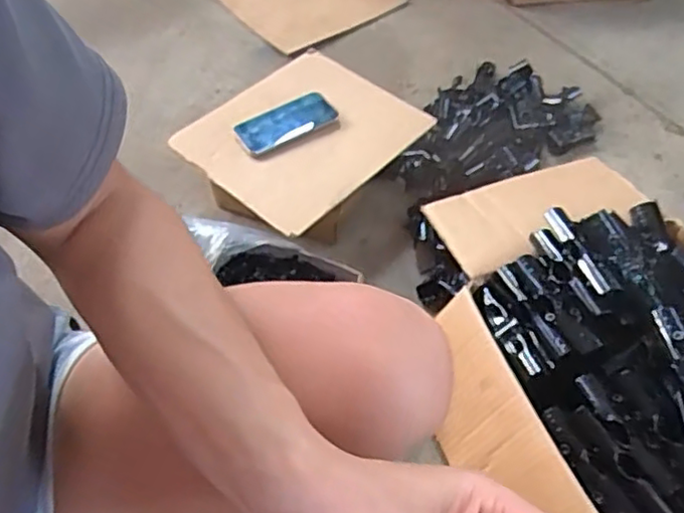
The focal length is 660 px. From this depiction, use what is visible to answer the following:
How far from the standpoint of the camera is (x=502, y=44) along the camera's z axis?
4.086ft

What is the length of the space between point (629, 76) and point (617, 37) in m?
0.10

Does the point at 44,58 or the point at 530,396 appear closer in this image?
the point at 44,58

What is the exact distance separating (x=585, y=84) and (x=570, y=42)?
118 millimetres

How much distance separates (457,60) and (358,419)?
99.8 cm

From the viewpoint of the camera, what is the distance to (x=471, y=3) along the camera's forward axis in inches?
52.98

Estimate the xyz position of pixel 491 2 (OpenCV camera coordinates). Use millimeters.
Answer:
(308, -524, 1353)

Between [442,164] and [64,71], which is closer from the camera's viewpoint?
[64,71]

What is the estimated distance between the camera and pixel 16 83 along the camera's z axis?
0.30 meters

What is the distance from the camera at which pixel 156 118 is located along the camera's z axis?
1.15 m

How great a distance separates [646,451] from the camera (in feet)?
2.01

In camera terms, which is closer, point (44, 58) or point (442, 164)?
point (44, 58)

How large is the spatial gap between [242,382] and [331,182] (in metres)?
0.61

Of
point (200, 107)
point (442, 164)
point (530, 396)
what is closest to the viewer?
point (530, 396)

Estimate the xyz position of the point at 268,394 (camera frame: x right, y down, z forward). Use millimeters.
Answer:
(-36, 68, 321)

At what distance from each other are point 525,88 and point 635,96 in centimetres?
22.8

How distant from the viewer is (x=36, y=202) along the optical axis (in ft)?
1.06

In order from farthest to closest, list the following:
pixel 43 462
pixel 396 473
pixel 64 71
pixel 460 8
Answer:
pixel 460 8 > pixel 43 462 > pixel 64 71 > pixel 396 473

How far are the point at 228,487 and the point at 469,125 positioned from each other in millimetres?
853

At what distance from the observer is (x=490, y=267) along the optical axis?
30.12 inches

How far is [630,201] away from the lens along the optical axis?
80.1 cm

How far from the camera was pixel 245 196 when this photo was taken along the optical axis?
874 mm

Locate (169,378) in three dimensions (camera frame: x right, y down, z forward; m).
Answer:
(-0.089, 0.063, 0.337)
